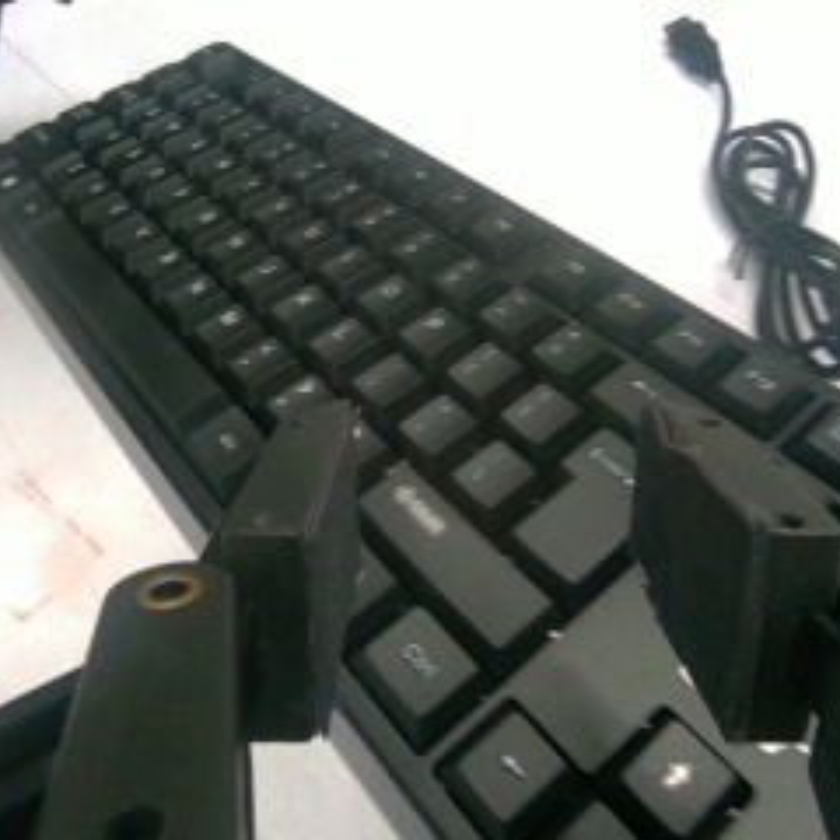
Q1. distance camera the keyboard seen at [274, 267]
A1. The camera is 21.7 cm from the keyboard seen at [274, 267].

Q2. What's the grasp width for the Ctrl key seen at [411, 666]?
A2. roughly 2.0 cm

